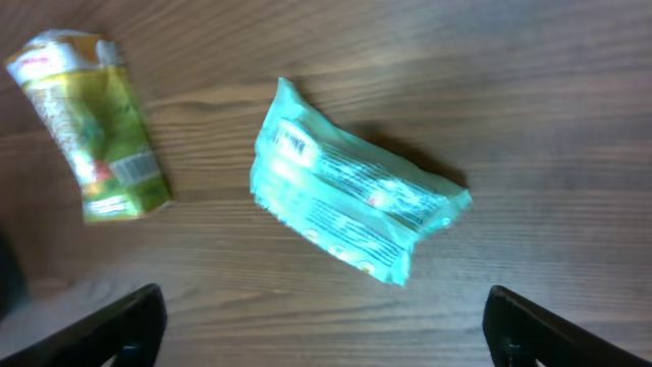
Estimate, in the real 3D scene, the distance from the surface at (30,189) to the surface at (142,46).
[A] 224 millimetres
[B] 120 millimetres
A
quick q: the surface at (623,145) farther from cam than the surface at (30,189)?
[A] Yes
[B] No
B
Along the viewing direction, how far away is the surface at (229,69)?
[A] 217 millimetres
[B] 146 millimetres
A
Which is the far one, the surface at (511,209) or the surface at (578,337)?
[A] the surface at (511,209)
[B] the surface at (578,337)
A
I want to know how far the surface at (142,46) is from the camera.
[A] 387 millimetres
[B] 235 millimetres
B
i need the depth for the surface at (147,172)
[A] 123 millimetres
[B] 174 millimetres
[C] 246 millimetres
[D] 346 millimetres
C
